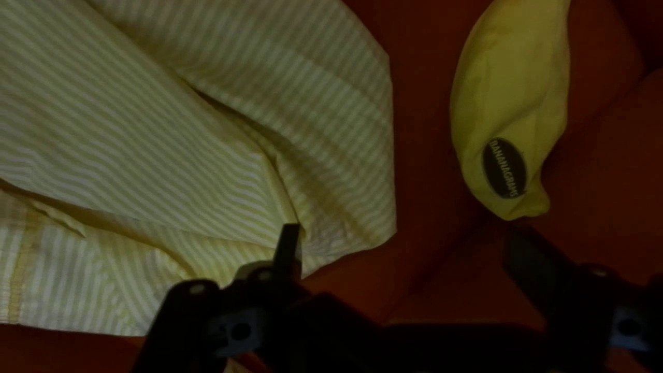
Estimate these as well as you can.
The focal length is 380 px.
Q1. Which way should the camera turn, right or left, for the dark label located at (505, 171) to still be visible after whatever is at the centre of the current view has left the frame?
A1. right

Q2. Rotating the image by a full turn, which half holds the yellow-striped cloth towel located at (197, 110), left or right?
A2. left

